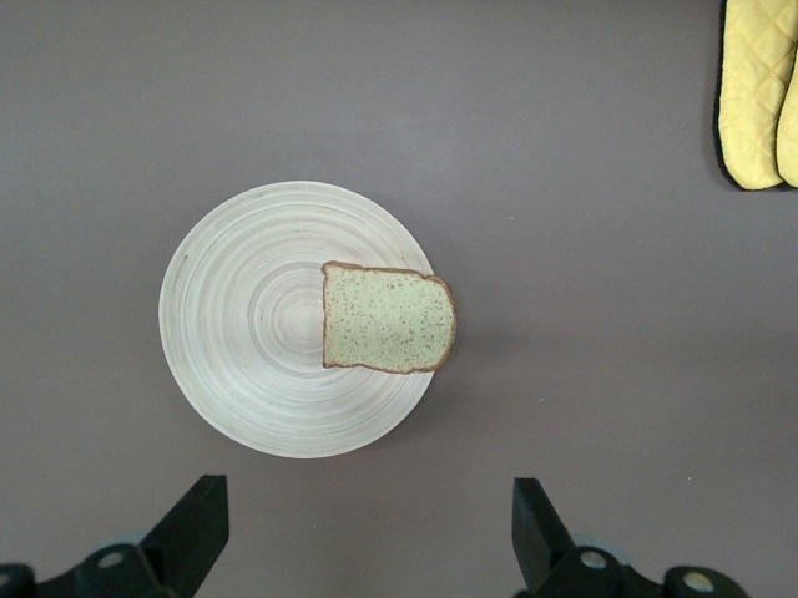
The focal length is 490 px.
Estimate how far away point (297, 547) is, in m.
0.59
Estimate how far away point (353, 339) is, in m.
0.52
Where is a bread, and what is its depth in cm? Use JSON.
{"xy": [389, 317], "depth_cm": 50.4}
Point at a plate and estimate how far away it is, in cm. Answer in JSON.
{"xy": [240, 308], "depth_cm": 53.4}
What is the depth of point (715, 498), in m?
0.58
